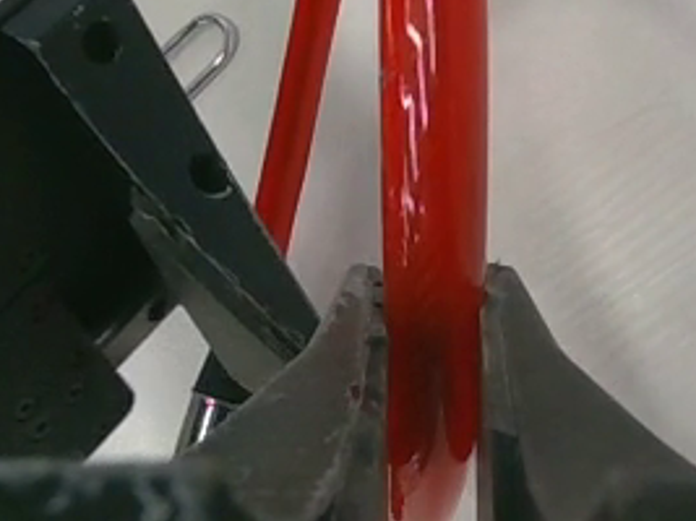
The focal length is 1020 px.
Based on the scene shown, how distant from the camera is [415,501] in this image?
0.139 meters

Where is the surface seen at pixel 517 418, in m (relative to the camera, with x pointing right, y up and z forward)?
(0.015, -0.014, 0.090)

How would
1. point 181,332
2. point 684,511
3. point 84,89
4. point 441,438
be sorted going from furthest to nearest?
1. point 181,332
2. point 84,89
3. point 441,438
4. point 684,511

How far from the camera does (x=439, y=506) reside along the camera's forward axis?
14.2cm

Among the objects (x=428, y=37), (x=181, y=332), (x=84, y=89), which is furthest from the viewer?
(x=181, y=332)

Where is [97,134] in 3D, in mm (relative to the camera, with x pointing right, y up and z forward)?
(-45, 23, 190)

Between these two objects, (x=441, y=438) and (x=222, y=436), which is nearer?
(x=222, y=436)

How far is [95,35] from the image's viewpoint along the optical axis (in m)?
0.187

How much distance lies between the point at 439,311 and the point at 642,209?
16.1 centimetres

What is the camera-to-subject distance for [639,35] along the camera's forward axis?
284 mm

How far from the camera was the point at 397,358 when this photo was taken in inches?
5.13

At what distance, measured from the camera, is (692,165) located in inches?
10.48

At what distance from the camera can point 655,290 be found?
262 mm

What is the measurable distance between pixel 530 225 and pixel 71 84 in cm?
14.5

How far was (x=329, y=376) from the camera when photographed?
0.334ft

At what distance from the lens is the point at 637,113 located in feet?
0.914

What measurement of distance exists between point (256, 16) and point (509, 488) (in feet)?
1.011

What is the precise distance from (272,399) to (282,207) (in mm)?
200

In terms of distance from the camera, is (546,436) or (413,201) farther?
(413,201)

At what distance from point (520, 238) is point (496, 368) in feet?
0.616

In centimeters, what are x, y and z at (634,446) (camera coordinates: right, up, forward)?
(2.4, -1.5, 8.3)

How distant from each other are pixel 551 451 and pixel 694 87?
216 mm
